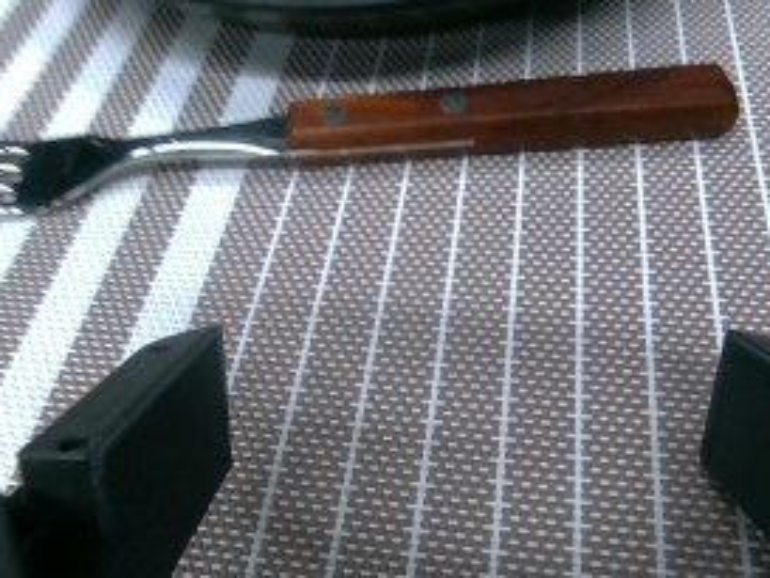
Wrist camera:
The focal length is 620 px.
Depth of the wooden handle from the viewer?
Approx. 132 mm.

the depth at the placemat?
Approx. 100 mm.

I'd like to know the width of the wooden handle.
Approx. 14 mm.

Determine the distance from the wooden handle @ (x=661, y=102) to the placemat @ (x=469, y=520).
Approx. 97 mm.

